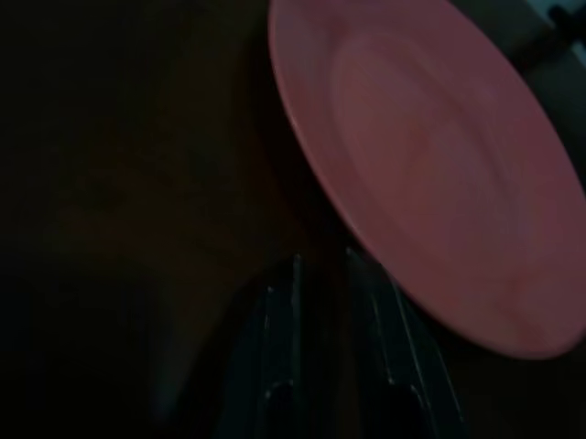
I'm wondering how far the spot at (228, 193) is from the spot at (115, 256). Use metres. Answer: ~0.036 metres
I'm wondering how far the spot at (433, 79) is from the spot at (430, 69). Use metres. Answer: ~0.006 metres
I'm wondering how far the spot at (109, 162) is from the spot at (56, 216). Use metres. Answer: ~0.020 metres
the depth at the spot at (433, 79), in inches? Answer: The camera is 8.2 inches from the spot at (433, 79).
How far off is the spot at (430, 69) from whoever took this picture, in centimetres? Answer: Approximately 20.9 centimetres.
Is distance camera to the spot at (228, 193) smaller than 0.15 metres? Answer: yep
